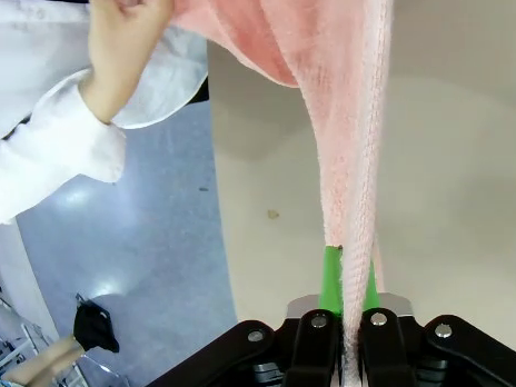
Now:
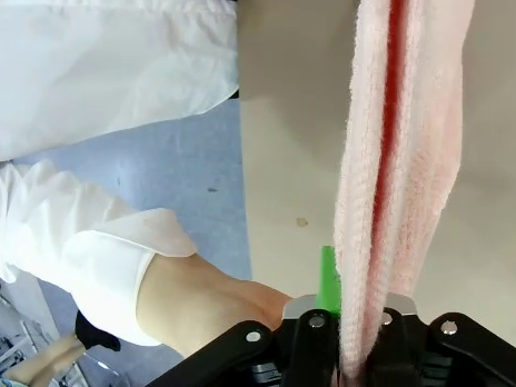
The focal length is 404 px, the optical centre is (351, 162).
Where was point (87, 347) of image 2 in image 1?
[86, 349]
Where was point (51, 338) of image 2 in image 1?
[51, 340]
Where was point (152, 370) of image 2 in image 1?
[151, 372]
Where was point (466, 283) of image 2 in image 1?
[440, 275]
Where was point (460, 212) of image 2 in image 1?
[431, 202]
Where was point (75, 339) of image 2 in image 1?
[73, 341]
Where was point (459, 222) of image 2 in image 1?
[430, 213]
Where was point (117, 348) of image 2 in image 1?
[116, 349]
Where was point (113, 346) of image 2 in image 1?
[112, 347]
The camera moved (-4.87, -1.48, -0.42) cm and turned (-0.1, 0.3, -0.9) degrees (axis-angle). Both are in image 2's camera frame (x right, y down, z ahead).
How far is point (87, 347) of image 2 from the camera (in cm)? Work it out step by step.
In image 1: (86, 349)
Lens distortion: too large to triangulate
Estimated depth ~ 219.7 cm
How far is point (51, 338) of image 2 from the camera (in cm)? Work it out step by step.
In image 1: (51, 340)
Lens distortion: too large to triangulate
Estimated depth ~ 283.1 cm
